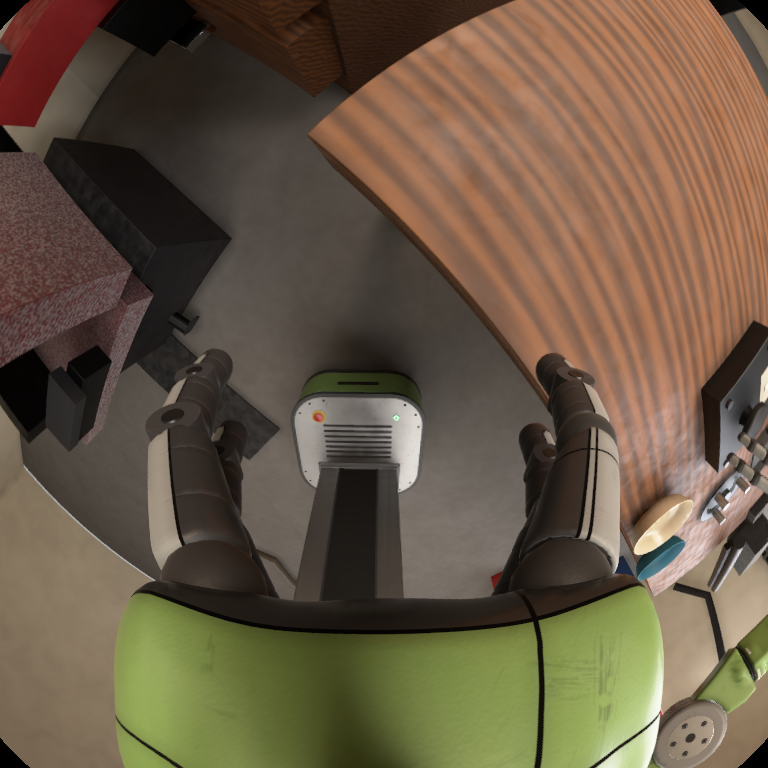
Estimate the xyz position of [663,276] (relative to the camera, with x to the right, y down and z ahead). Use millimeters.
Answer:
(307, -118, 235)

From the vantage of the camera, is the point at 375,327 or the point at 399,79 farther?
the point at 375,327

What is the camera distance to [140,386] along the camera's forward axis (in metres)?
1.249

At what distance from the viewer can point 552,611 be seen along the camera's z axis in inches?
1.08

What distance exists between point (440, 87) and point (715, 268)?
392mm

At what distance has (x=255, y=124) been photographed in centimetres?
78.2

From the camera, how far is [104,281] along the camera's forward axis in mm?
406

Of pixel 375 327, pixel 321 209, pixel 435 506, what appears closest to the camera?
pixel 321 209

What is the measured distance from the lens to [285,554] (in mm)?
1815

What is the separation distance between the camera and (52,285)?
28.2cm

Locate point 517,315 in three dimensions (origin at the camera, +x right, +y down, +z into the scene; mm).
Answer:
(121, -62, 263)

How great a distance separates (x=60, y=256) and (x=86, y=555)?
356.3cm

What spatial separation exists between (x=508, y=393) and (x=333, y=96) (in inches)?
52.95

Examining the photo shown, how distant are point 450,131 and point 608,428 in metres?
0.247

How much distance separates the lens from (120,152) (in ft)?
2.124

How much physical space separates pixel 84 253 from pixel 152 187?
580mm

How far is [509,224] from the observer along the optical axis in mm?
227

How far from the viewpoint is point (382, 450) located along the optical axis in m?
1.082

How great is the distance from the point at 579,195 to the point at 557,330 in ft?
0.434

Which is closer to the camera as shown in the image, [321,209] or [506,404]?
[321,209]

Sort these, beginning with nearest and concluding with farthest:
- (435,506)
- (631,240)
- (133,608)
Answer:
1. (133,608)
2. (631,240)
3. (435,506)

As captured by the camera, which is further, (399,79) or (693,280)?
(693,280)

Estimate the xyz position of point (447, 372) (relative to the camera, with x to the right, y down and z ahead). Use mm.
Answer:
(250, -45, 1223)
